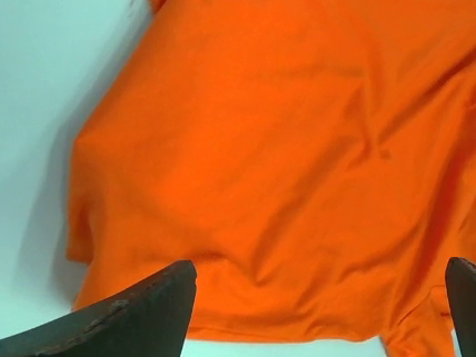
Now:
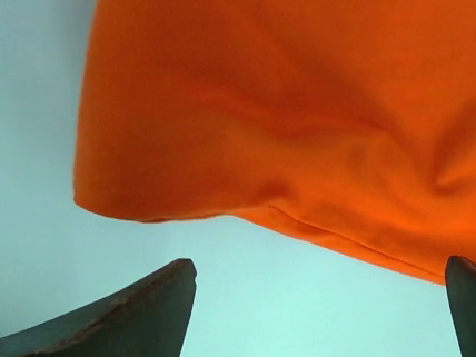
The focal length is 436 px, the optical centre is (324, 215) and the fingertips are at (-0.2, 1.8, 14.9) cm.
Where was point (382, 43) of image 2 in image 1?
[217, 212]
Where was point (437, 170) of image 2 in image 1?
[255, 273]
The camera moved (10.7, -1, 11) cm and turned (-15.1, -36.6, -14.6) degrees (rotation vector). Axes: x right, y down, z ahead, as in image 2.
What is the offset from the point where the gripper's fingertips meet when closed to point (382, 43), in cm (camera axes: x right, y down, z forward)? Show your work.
In image 1: (217, 212)
Lens distortion: small
With the camera's turn undone = (217, 212) rotated by (15.1, 36.6, 14.6) degrees = (529, 97)
Shift in x = 529 - 382 = 147 px
Pixels from centre = 529 - 324 = 205 px
Depth = (focal length * move right - pixels from centre * move ahead) / shift = (436 * 10.7 - 205 * 11) / 147 = (4665.2 - 2255) / 147 = 2410.2 / 147 = 16.4 cm
Right of the camera = (x - centre x) * depth / focal length = (382 - 324) * 16.4 / 436 = 2.2 cm
Down from the camera = (y - centre y) * depth / focal length = (43 - 215) * 16.4 / 436 = -6.5 cm
From the fingertips = (right, down, depth) - fingertips = (2.2, -6.5, 16.4) - (-0.2, 1.8, 14.9) = (2.4, -8.3, 1.5) cm
Would closing now pinch that exact spot? no
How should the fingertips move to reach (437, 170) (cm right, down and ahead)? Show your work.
In image 1: (255, 273)
Lens distortion: small
With the camera's turn undone = (255, 273) rotated by (15.1, 36.6, 14.6) degrees = (552, 173)
Shift in x = 552 - 437 = 115 px
Pixels from centre = 552 - 324 = 228 px
Depth = (focal length * move right - pixels from centre * move ahead) / shift = (436 * 10.7 - 228 * 11) / 115 = (4665.2 - 2508) / 115 = 2157.2 / 115 = 18.8 cm
Right of the camera = (x - centre x) * depth / focal length = (437 - 324) * 18.8 / 436 = 4.9 cm
Down from the camera = (y - centre y) * depth / focal length = (170 - 215) * 18.8 / 436 = -1.9 cm
From the fingertips = (right, down, depth) - fingertips = (4.9, -1.9, 18.8) - (-0.2, 1.8, 14.9) = (5.1, -3.7, 3.9) cm
Would closing now pinch that exact spot? no
